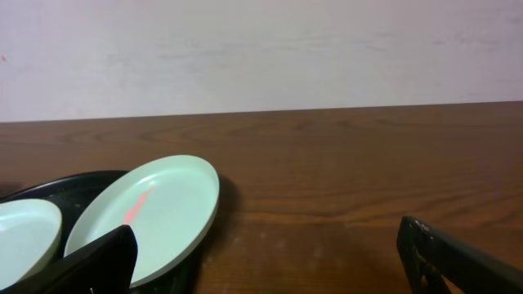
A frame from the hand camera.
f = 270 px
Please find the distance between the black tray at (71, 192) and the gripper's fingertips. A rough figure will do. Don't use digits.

forty-three centimetres

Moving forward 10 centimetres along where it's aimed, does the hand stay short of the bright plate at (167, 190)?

yes

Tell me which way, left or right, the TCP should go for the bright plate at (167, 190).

left

